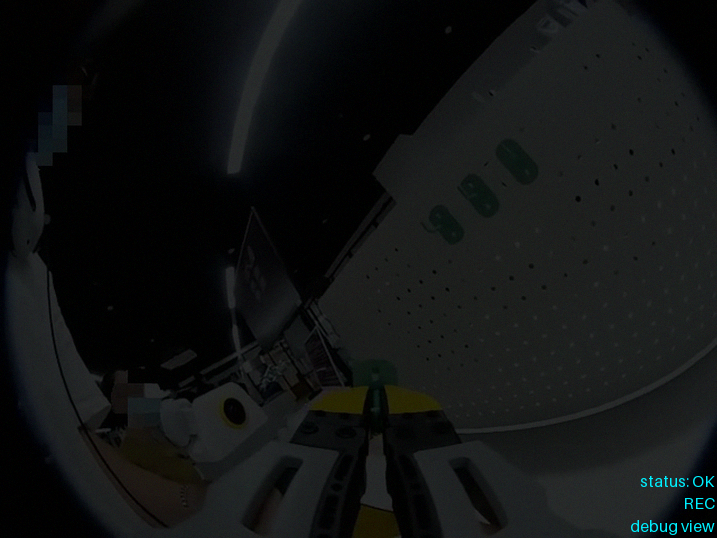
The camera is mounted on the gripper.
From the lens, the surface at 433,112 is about 233 centimetres away.
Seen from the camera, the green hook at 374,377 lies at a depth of 12 centimetres.
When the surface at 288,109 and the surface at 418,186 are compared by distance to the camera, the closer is the surface at 418,186.
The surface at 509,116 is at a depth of 15 centimetres.
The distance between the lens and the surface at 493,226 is 21 centimetres.
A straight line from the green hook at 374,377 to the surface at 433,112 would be 310 centimetres long.
